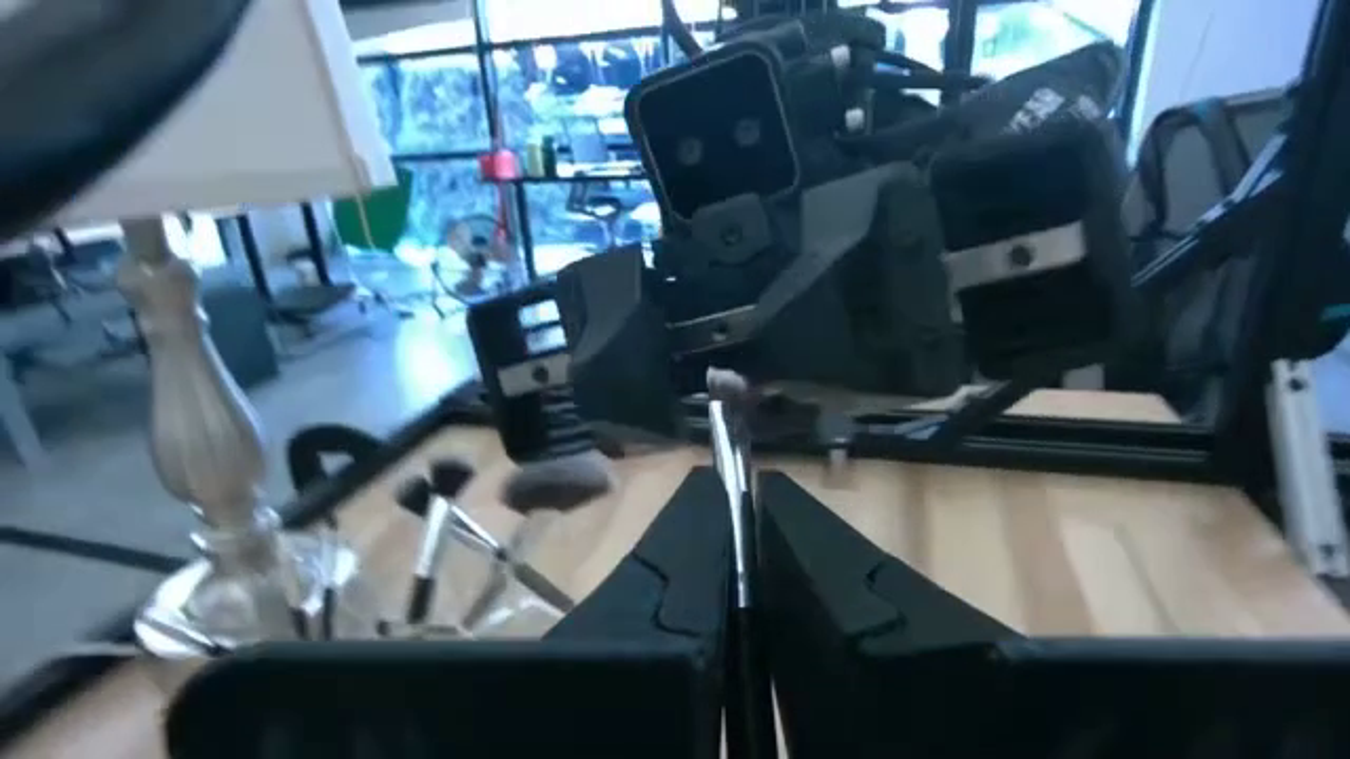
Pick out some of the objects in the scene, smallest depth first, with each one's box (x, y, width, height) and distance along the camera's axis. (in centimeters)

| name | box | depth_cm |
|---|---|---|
| silver table lamp | [53, 0, 344, 660] | 29.6 |
| red cup | [479, 148, 42, 33] | 449.5 |

